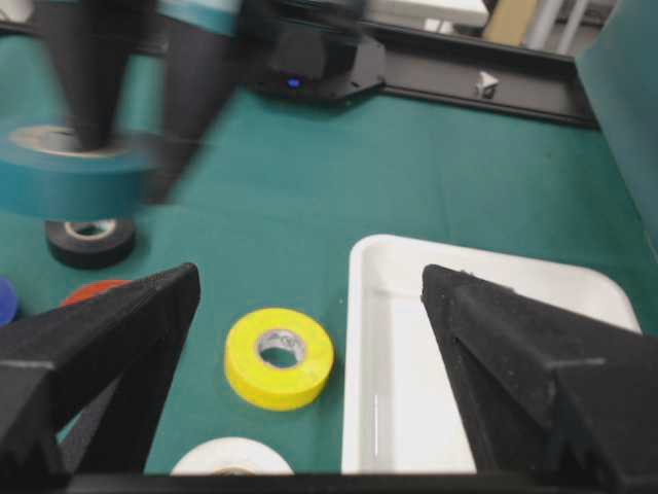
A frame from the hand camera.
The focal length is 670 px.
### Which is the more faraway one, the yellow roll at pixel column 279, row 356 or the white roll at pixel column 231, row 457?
the yellow roll

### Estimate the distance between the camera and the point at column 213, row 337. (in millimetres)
roughly 466 millimetres

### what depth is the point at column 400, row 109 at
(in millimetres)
roughly 743 millimetres

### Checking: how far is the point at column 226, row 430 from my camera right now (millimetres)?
roughly 415 millimetres

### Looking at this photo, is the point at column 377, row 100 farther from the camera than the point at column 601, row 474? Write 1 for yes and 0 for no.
1

